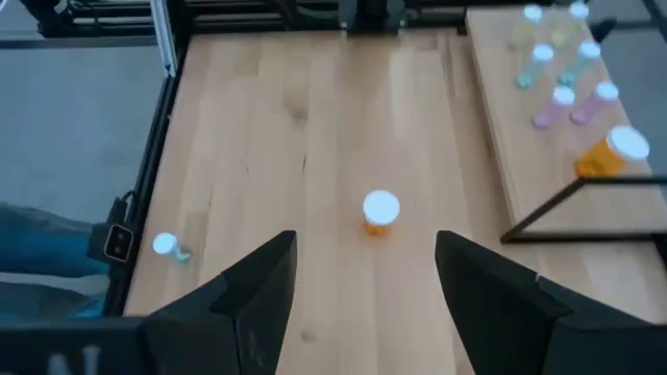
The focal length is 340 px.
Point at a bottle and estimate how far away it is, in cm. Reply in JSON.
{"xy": [380, 211], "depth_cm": 41.7}
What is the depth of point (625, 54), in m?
1.62
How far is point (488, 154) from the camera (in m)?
0.52
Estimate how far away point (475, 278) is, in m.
0.08
